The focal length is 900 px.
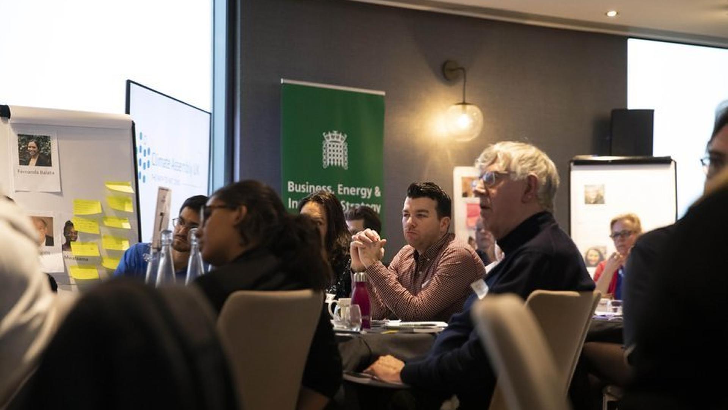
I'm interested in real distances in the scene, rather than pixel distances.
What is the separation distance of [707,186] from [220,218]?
4.66 feet

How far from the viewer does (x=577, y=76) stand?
28.6ft

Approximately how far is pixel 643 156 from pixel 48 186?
532 centimetres

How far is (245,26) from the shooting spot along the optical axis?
7.14 m

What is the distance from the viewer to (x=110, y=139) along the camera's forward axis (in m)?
5.23

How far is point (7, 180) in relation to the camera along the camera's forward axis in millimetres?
4844

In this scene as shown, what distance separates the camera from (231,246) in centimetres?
250

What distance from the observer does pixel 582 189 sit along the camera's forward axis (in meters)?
8.05

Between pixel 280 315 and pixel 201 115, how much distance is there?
15.9 feet

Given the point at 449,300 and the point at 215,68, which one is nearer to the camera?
the point at 449,300

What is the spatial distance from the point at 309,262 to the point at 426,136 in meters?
5.67

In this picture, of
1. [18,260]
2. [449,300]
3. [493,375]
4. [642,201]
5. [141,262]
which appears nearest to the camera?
[18,260]

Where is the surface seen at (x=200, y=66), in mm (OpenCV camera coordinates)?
(-1290, -1087, 7062)

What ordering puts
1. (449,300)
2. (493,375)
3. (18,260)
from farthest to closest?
1. (449,300)
2. (493,375)
3. (18,260)

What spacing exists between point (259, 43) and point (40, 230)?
113 inches

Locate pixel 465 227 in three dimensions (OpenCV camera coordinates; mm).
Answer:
(906, 197, 7992)

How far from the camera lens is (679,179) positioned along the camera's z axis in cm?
893

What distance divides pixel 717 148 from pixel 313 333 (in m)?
1.15

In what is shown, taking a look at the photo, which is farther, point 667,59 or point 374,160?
point 667,59

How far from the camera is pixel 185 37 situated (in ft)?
22.5

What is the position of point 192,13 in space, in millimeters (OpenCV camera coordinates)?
(-1329, -1478, 6953)

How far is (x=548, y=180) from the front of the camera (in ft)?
10.1

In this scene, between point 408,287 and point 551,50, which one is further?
point 551,50
